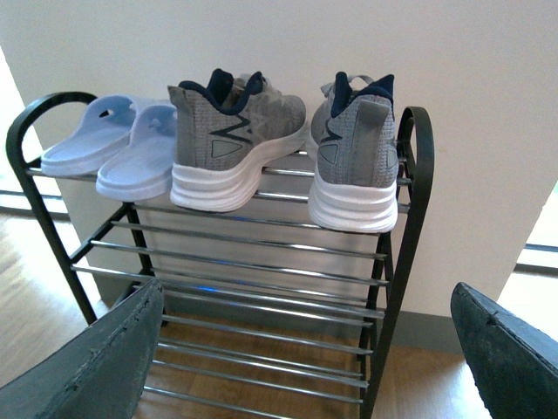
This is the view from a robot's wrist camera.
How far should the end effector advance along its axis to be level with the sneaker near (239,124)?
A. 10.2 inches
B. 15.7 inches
A.

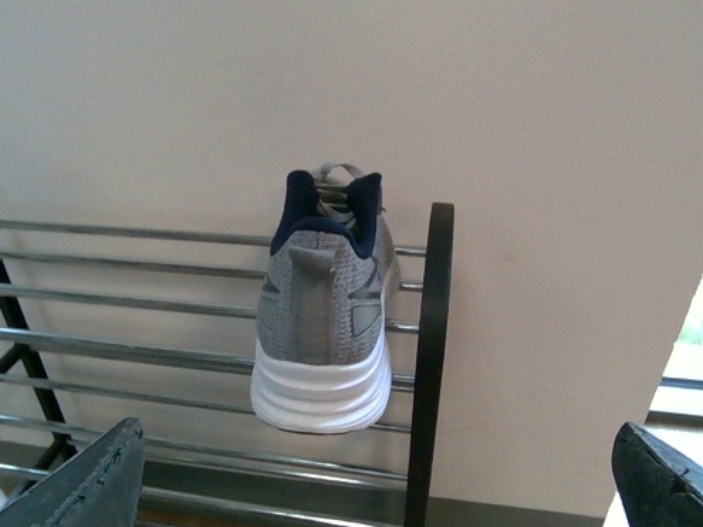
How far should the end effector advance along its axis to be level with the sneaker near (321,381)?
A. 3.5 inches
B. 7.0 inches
B.

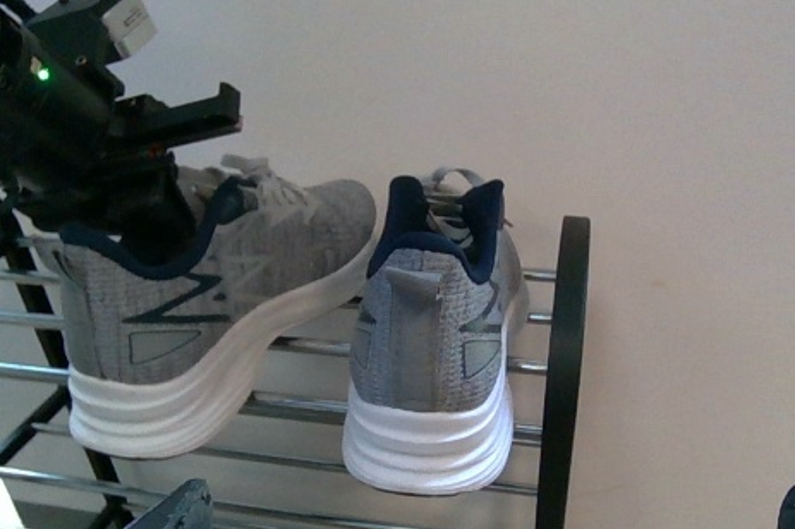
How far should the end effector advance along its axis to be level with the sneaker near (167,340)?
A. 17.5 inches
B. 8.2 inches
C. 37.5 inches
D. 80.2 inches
B.

